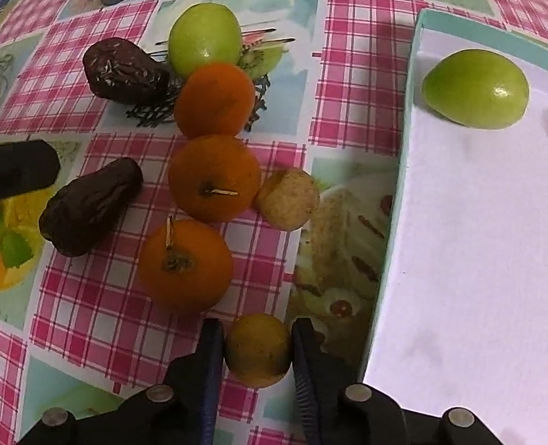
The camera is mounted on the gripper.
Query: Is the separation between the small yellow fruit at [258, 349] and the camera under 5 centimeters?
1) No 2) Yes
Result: 1
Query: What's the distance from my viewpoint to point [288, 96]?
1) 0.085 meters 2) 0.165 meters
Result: 2
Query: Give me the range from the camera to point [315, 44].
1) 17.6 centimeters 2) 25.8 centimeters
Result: 1
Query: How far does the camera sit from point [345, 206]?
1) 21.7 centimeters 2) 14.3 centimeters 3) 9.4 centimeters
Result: 2
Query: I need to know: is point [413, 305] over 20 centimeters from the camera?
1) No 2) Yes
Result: 1
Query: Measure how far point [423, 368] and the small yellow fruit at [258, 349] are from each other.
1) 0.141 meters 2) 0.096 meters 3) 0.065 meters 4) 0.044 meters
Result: 3
